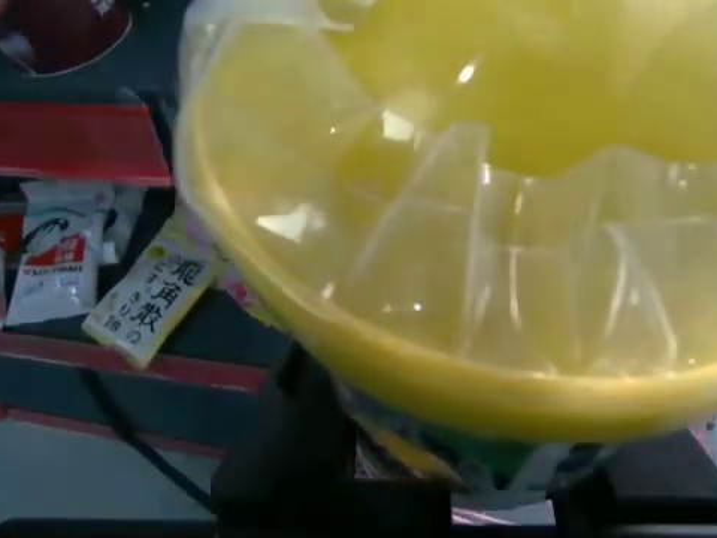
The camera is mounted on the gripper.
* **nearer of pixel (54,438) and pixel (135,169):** Pixel (135,169).
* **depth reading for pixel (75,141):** 257 mm.
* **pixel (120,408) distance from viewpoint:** 1069 mm.
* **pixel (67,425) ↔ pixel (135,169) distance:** 1075 mm.
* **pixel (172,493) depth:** 1024 mm.
